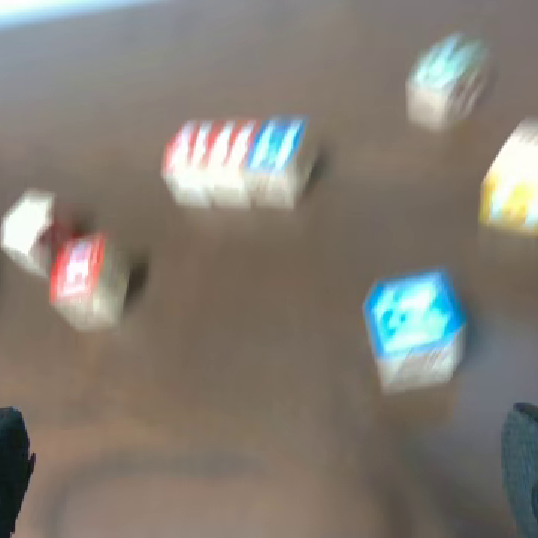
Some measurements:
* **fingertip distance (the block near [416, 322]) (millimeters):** 117
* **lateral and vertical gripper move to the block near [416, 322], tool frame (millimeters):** right 63 / down 29
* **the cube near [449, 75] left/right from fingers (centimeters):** right 11
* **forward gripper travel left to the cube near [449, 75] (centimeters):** 24
